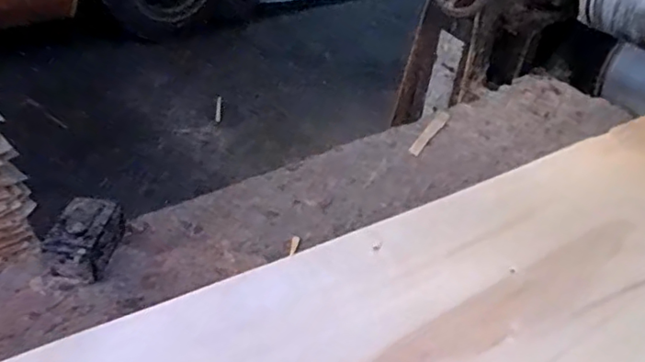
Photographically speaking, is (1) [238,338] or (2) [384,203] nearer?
(1) [238,338]

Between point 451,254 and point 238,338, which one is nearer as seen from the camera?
point 238,338

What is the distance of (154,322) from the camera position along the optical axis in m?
0.652

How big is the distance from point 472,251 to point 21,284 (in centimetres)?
60.3

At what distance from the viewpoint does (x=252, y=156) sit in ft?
7.434

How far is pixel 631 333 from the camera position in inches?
26.13

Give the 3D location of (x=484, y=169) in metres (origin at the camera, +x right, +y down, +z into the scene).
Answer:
(0.287, -0.020, 1.029)

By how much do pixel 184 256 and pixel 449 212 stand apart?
1.276ft

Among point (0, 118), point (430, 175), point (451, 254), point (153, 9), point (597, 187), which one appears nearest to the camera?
point (451, 254)

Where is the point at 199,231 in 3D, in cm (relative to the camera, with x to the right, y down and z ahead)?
(-18.4, 7.5, 87.4)

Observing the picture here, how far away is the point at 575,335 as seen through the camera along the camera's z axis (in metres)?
0.657

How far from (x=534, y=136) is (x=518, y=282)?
0.457m

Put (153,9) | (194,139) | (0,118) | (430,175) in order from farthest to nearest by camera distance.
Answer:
(153,9)
(194,139)
(0,118)
(430,175)

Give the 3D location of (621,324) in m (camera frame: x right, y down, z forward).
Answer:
(0.346, 0.166, 0.673)

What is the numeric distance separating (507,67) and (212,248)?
0.825 m

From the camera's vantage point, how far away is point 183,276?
0.825 metres

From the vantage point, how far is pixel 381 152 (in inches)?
41.19

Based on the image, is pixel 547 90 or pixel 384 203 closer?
pixel 384 203

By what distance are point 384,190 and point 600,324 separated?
40.0cm

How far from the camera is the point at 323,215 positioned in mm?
919

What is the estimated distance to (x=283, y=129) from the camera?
2.416m

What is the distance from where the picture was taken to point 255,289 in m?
0.696

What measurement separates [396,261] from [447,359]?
15.2cm
